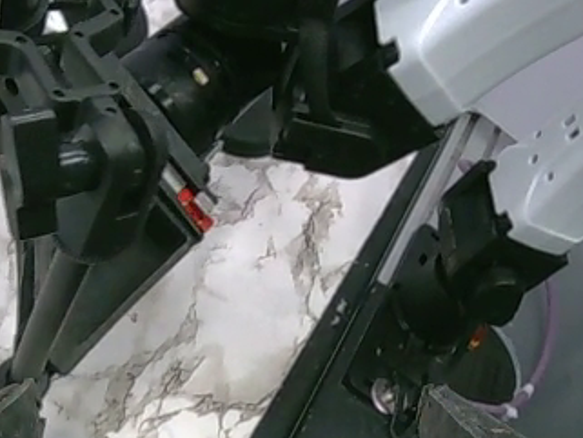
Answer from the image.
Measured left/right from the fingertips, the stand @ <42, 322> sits 0.08 m left.
